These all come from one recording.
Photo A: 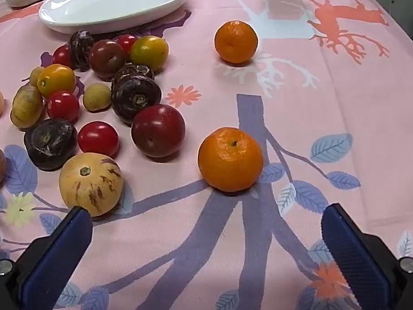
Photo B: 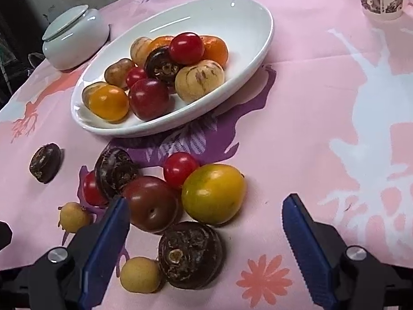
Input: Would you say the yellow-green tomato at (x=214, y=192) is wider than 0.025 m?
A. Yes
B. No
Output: A. Yes
